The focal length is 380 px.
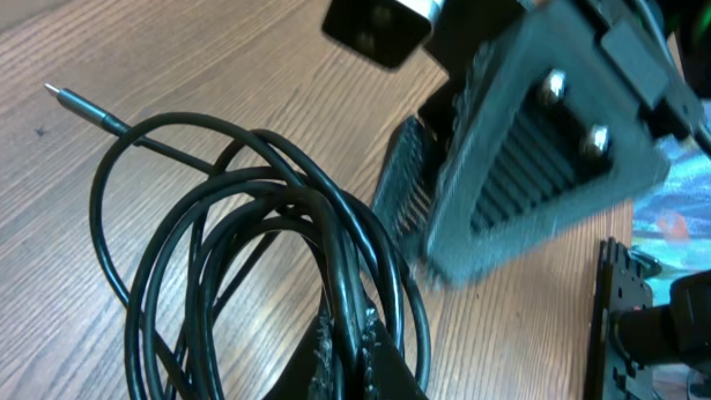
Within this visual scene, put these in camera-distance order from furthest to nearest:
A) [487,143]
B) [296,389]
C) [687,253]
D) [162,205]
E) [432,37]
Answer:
[687,253], [162,205], [432,37], [487,143], [296,389]

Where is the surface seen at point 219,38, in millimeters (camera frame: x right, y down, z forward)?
(-173, -204, 475)

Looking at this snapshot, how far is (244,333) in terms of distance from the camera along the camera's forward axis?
0.335 metres

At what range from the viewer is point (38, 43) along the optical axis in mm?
385

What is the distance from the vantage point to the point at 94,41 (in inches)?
16.10

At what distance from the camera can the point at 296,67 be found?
1.638 ft

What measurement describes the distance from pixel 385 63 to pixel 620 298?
0.500 m

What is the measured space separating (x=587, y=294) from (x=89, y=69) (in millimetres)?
665

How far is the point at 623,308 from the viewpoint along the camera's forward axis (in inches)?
18.86

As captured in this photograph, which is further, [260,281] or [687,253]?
[687,253]

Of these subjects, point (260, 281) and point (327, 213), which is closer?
point (327, 213)

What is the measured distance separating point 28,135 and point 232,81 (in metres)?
0.206

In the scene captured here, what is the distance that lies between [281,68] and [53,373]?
0.391 m

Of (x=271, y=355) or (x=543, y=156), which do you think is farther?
(x=271, y=355)

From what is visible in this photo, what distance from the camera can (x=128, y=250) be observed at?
0.331 meters

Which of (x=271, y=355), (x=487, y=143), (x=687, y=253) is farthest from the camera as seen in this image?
(x=687, y=253)

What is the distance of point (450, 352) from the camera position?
1.308 feet

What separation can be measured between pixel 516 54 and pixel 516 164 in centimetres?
3.1

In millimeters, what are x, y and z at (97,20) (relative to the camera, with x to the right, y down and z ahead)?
(-292, -204, 422)

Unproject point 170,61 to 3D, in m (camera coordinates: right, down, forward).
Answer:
(-0.214, -0.160, 0.433)

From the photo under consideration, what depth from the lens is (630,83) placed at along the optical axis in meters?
0.113

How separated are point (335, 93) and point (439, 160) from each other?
0.357m

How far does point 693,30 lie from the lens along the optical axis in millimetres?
177
